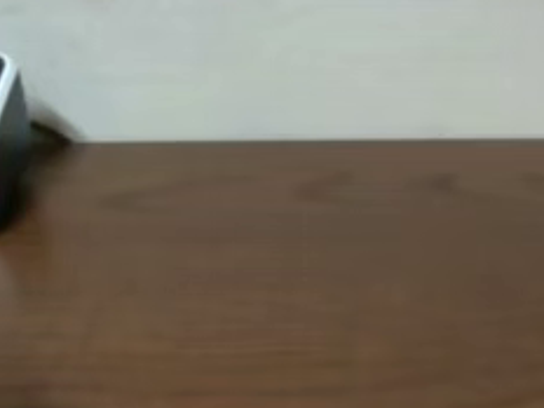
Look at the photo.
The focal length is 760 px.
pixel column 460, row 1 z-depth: 549 millimetres
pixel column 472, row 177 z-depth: 538 millimetres
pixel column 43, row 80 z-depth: 600 millimetres
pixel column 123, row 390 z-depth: 356 millimetres
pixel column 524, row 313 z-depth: 393 millimetres
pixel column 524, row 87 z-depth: 574 millimetres
